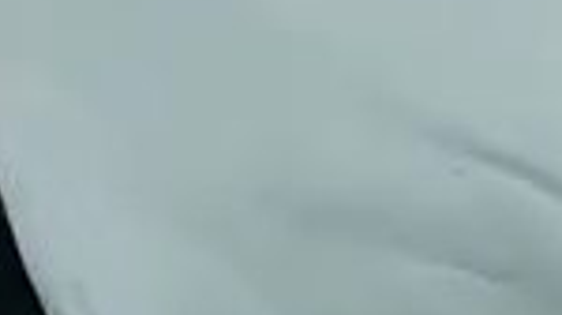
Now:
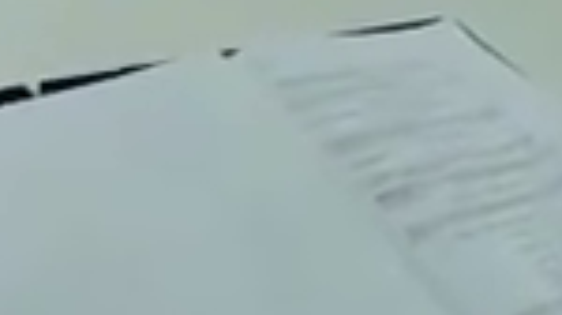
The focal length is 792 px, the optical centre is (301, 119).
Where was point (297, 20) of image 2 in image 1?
out of view
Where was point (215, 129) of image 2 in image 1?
out of view
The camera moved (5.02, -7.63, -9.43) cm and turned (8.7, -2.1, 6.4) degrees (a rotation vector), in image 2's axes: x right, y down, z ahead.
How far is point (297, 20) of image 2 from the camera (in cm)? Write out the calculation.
Match in image 1: out of view, so can't triangulate
Depth by eye ≈ 53.2 cm
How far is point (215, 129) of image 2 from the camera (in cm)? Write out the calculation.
Match in image 1: out of view, so can't triangulate
Depth by eye ≈ 40.7 cm
